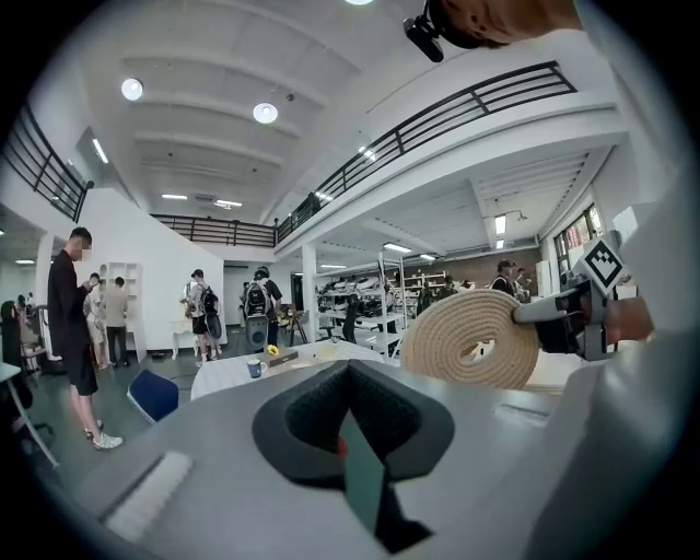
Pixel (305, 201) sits 4.16 metres from the camera.
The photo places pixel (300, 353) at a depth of 1.17 metres.
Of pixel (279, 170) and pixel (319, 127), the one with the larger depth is pixel (279, 170).
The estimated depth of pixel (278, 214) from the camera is 7.48 metres.
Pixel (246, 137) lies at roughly 3.73 metres from the camera.
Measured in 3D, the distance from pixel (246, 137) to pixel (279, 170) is 1.84 metres.
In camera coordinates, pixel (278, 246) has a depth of 5.03 metres.
